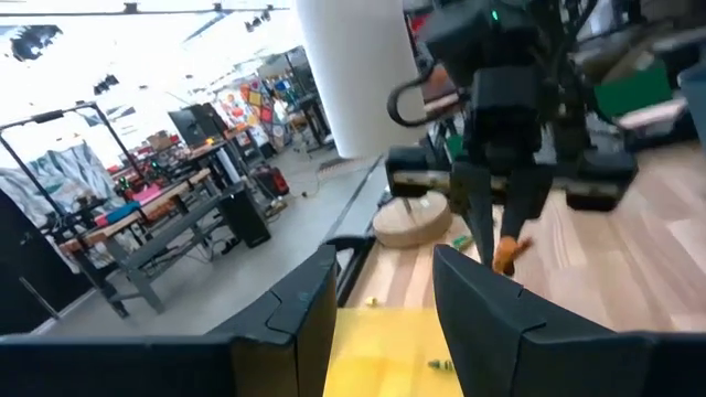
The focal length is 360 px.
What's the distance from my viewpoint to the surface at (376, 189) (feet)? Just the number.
11.7
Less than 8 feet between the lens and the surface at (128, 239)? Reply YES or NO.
NO
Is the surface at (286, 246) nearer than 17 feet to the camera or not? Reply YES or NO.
YES
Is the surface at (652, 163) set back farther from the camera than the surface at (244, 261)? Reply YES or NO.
NO
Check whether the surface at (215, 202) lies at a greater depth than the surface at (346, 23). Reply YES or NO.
YES
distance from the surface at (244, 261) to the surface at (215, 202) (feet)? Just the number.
2.4
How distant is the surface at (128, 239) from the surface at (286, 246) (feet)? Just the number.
4.7
